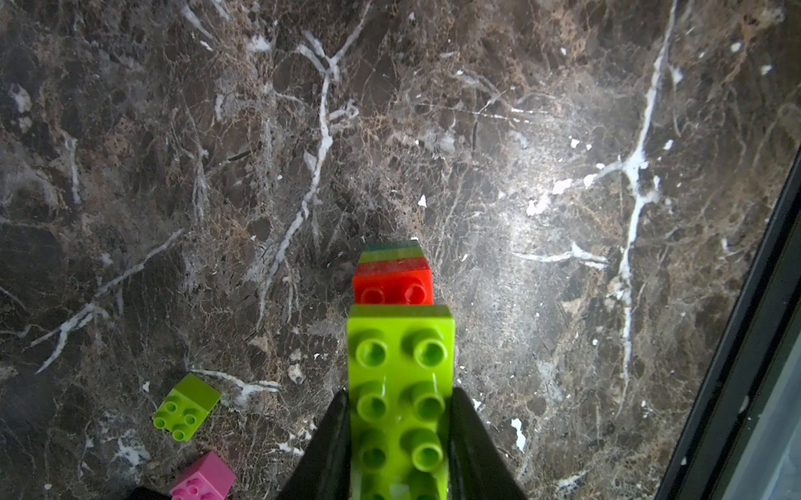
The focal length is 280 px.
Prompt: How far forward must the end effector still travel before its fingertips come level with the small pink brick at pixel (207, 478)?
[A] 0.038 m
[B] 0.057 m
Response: B

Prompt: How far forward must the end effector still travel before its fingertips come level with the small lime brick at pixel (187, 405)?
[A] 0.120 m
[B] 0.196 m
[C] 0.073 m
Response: C

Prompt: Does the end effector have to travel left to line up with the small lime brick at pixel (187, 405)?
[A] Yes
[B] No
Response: A

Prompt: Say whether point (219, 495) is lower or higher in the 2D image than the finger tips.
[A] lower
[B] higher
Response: A

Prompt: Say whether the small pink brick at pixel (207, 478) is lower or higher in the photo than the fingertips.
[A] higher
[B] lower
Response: B

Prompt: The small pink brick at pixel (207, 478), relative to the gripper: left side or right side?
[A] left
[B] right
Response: A

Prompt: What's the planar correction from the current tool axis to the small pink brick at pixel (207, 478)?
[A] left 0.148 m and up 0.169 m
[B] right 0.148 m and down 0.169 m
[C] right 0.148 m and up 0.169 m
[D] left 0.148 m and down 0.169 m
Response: D

